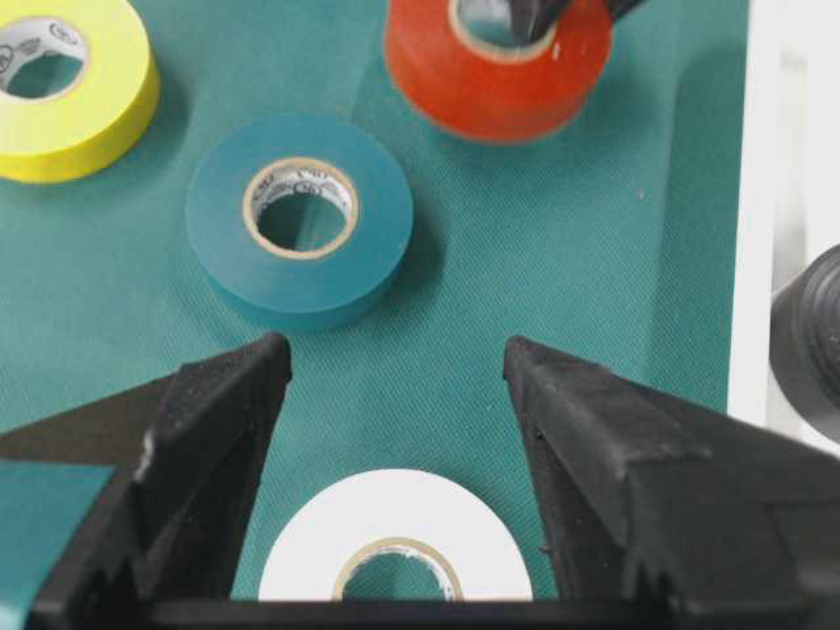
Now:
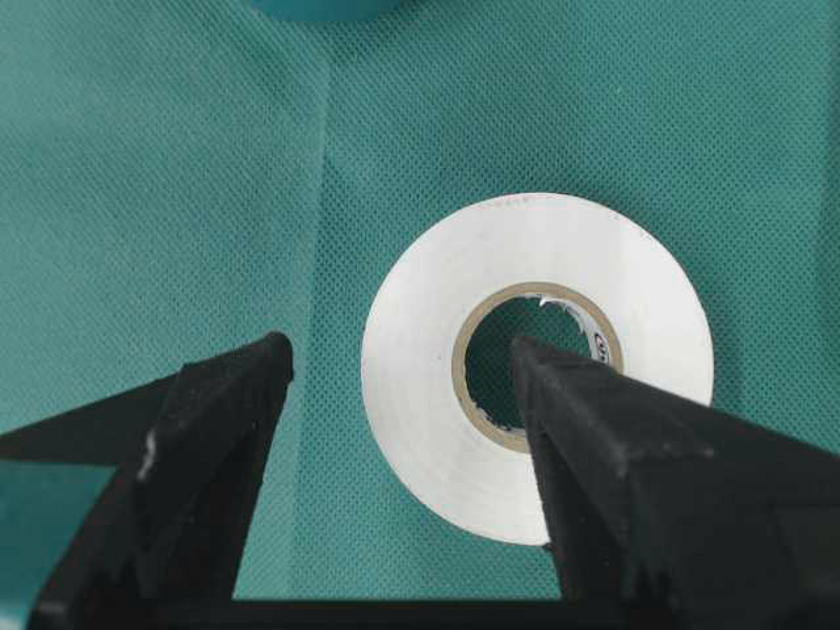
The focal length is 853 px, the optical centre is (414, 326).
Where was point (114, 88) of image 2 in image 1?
[121, 352]
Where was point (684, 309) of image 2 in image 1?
[515, 574]
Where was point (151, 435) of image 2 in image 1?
on the gripper
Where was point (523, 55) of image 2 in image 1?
[423, 374]
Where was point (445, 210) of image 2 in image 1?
[349, 477]
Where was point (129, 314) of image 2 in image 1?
hidden
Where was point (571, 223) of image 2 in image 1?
[438, 497]
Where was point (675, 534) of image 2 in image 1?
on the gripper
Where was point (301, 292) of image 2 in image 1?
hidden
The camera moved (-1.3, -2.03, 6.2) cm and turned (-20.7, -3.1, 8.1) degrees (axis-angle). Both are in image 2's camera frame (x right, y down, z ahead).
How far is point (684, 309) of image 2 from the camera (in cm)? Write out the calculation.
In image 1: (515, 574)
Lens distortion: small
Without the rotation = (515, 574) rotated by (20.7, 3.1, -8.1) degrees = (570, 241)
Disparity in x = 570 - 684 = -114 px
Pixels from centre = 570 - 414 = 156 px
Depth = (focal length · move right - pixels from centre · move ahead) / disparity = (853 · (-1.3) - 156 · 6.2) / (-114) = (-1108.9 - 967.2) / (-114) = -2076.1 / (-114) = 18.2 cm
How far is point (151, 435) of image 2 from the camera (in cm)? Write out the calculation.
In image 1: it moves with the camera, so can't triangulate
Estimated depth ≈ 9.6 cm
